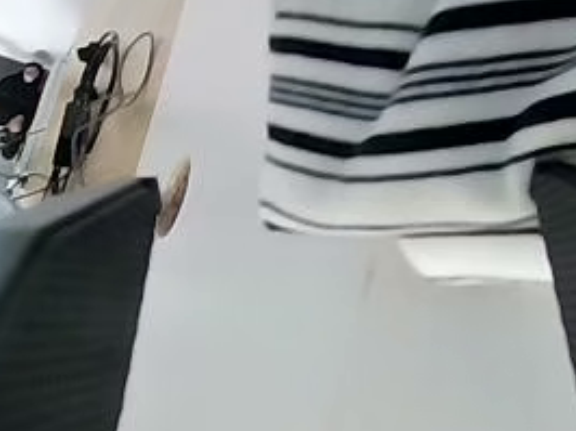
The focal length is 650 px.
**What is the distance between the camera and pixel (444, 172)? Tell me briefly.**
That's 12.3 cm.

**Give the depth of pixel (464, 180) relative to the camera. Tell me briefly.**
Somewhere near 12.0 cm.

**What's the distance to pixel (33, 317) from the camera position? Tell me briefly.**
Approximately 6.5 cm.

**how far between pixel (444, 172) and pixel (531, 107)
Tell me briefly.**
Roughly 2.0 cm.

